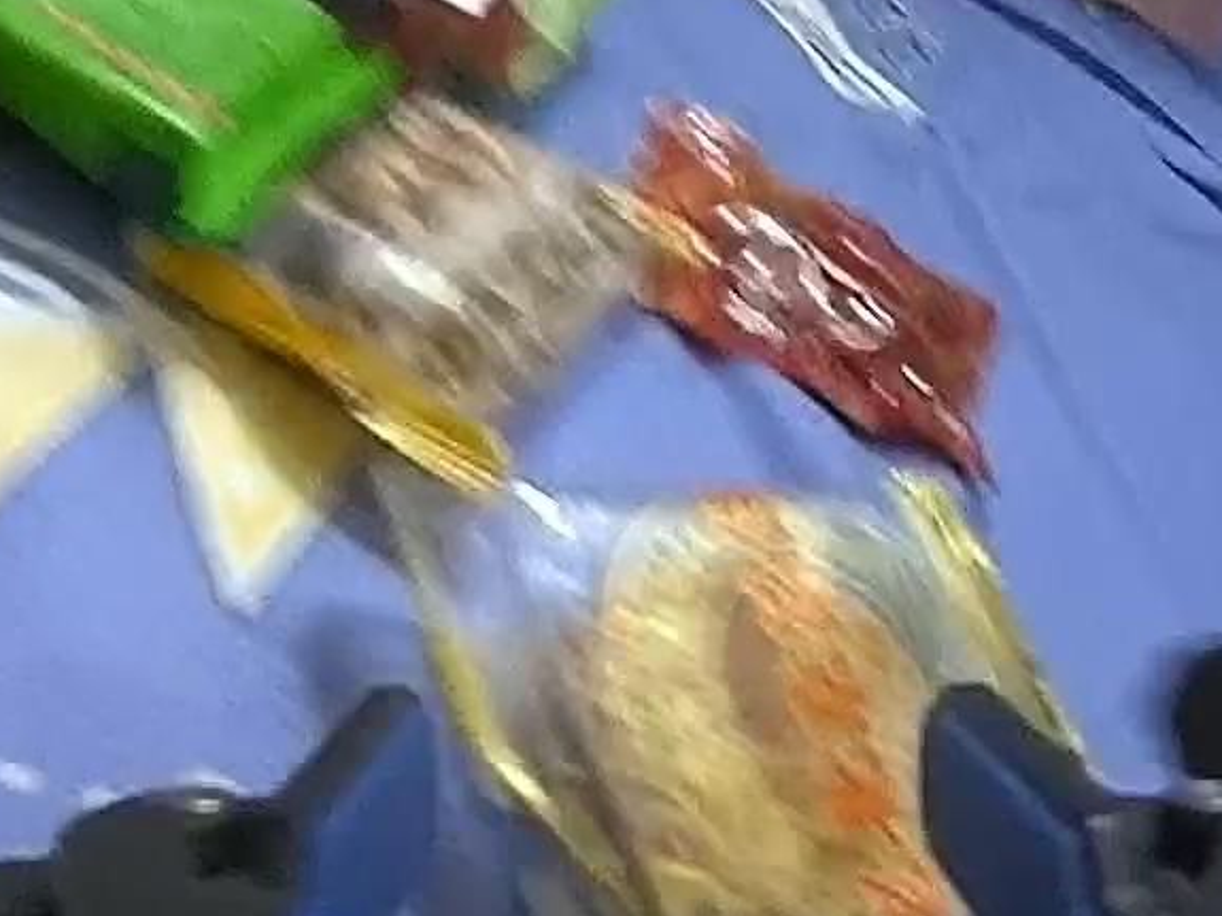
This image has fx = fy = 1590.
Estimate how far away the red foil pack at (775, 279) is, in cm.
31.9
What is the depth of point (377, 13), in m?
0.269
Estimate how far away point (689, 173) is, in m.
0.319
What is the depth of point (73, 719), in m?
0.174
